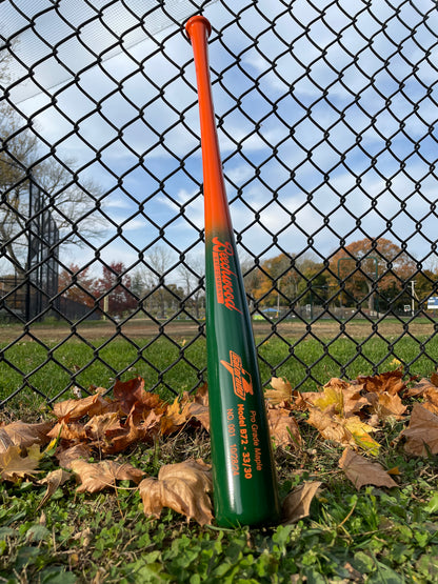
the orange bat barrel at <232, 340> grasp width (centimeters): 6.6
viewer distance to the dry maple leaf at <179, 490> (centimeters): 77.2
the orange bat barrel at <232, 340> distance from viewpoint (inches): 31.0
